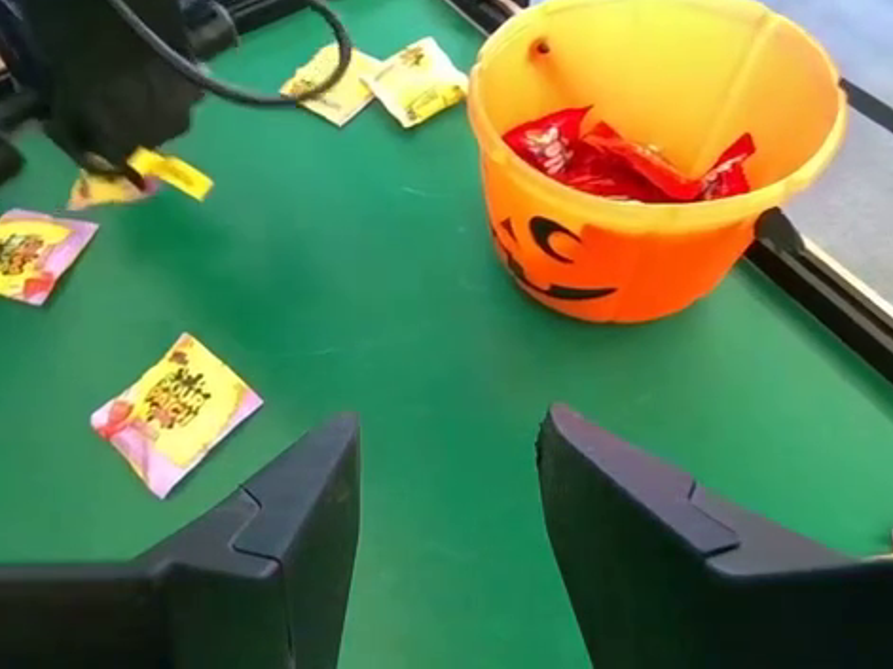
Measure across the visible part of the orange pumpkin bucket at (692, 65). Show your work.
Real size ≈ 15.6 cm
Edge pixels: (482, 154), (833, 154)
Size in pixels = 833 - 482 = 351 px
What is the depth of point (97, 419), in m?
0.39
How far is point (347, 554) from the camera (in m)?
0.09
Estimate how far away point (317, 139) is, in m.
0.51
